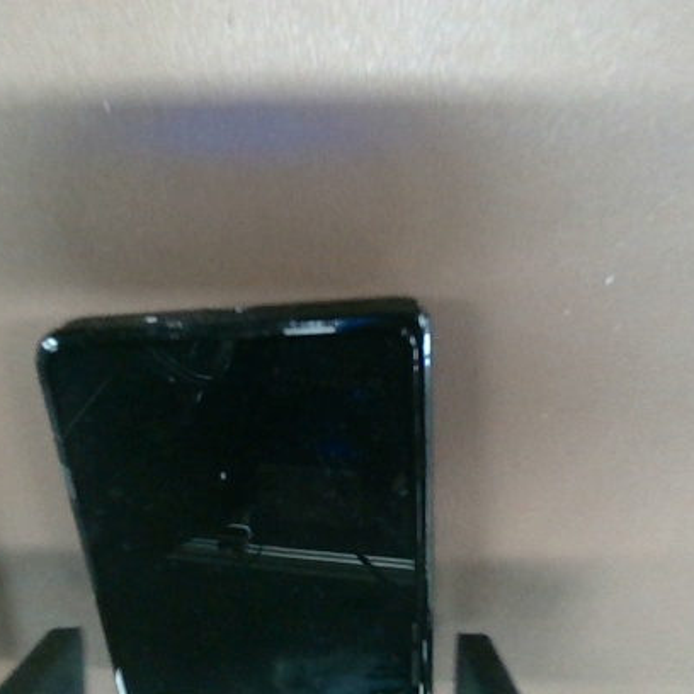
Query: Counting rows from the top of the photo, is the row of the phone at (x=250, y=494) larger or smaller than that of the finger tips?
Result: The row number is smaller for the phone at (x=250, y=494).
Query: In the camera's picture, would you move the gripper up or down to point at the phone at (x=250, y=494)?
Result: To point straight at the phone, the robot's hand shifts in its camera picture up.
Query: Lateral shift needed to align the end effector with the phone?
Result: For the fingers to line up with the phone, the hand should shift 0.3 centimetres to the left.
